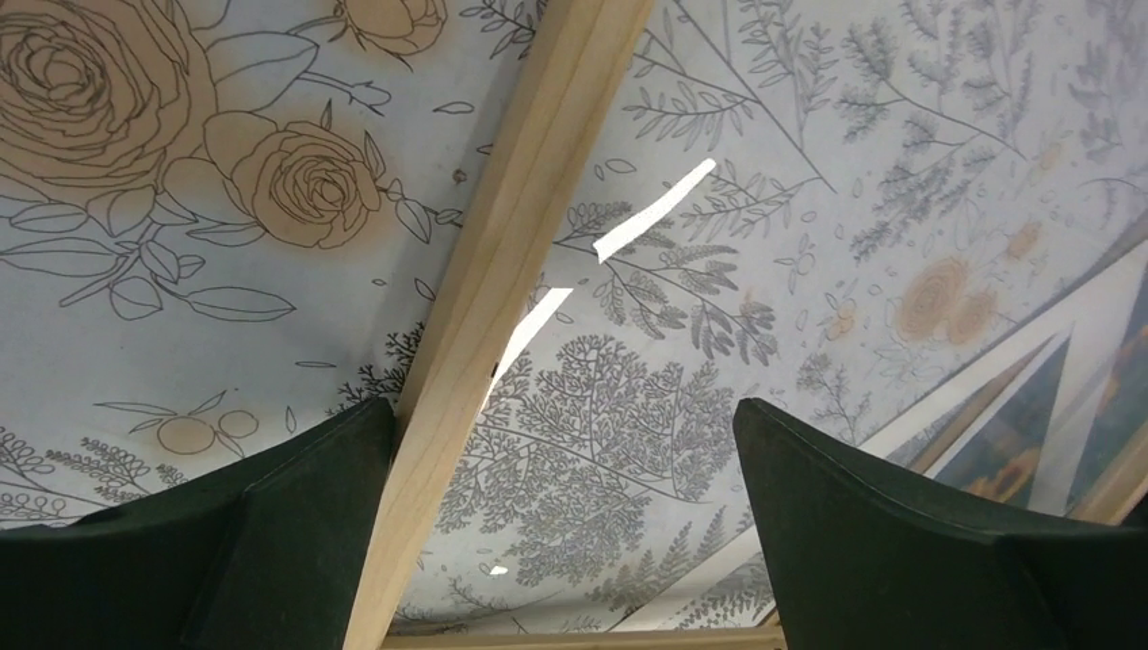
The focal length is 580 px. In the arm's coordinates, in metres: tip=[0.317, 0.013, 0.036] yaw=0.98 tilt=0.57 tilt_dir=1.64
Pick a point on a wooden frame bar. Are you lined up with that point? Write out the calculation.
Wooden frame bar: at (592, 27)
Going straight down, the gripper lands at: (530, 357)
Error right in the image ≈ 0.016 m
Error up in the image ≈ 0.084 m
Image right, in the arm's axes = (cos(yaw), sin(yaw)) = (cos(0.98), sin(0.98)) = (0.557, 0.830)
Image up, in the arm's axes = (-sin(yaw), cos(yaw)) = (-0.830, 0.557)
Move = error right × image right + error up × image up = 0.016 × (0.557, 0.830) + 0.084 × (-0.830, 0.557) = (-0.061, 0.060) m
New position = tip + move = (0.317, 0.013) + (-0.061, 0.060) = (0.256, 0.073) m
Length of the move = √((-0.061)² + 0.060²) = 0.086 m
Lined up (within 0.02 m)? 0.086 ≥ 0.02, so no
